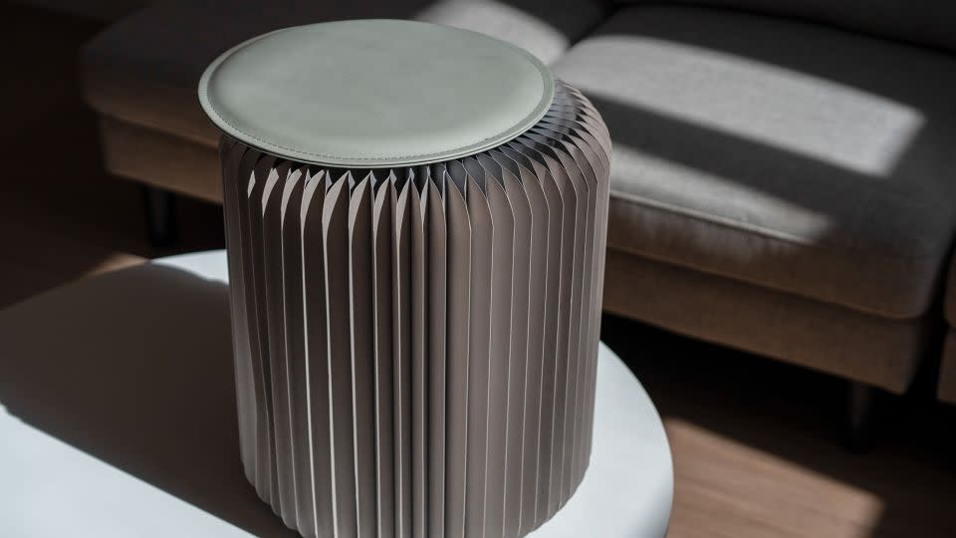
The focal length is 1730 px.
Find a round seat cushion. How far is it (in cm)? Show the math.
Location: (375, 92)
Edge pixels: (199, 95), (552, 92)
Size in the image = √((552 - 199)² + (95 - 92)²) = 353 px
Real size ≈ 28.0 cm
Depth = focal length × real size / size in the image = 1730 × 28.0 / 353 = 137.2 cm
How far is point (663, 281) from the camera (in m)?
2.06
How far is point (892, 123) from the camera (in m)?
2.05
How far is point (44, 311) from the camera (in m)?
1.72
